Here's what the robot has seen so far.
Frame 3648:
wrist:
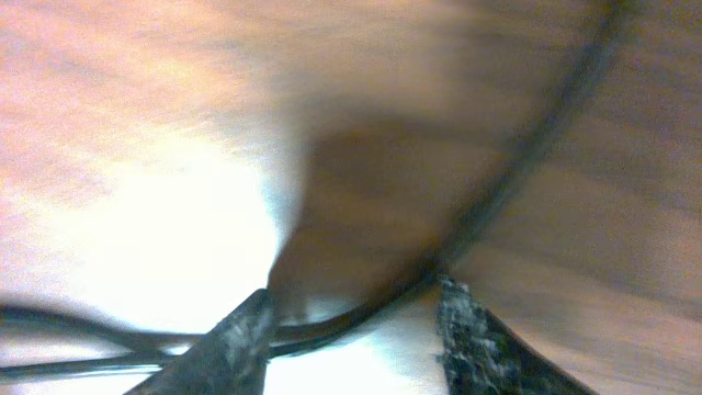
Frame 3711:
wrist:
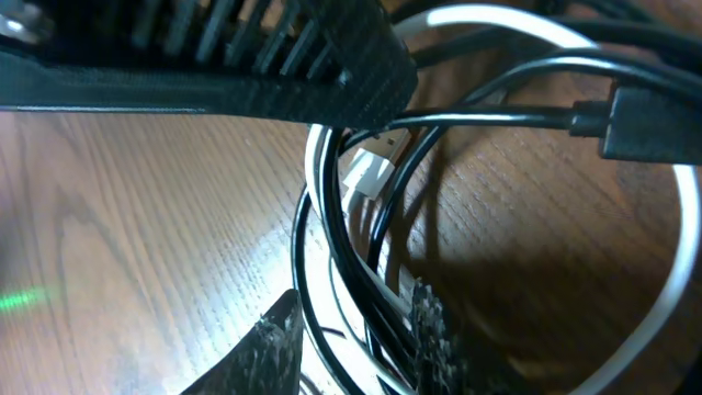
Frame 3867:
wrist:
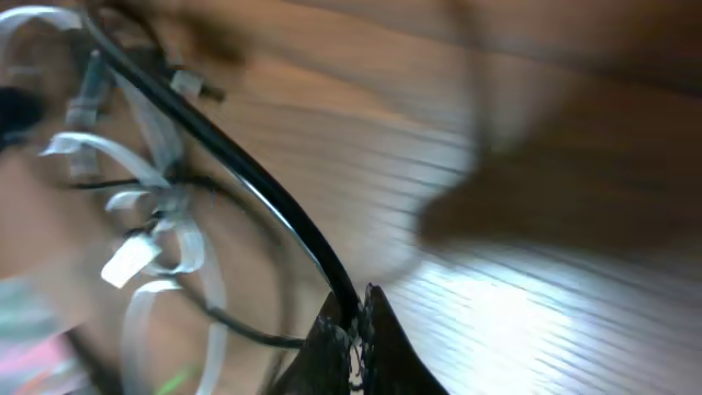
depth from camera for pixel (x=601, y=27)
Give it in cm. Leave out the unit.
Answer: 6.5
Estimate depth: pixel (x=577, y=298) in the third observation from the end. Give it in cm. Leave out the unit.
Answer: 9.5
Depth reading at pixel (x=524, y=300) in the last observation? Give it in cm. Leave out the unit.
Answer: 9.3
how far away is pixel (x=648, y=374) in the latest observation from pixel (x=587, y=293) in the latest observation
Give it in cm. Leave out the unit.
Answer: 2.3
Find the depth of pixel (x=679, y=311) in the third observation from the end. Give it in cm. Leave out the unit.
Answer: 9.5
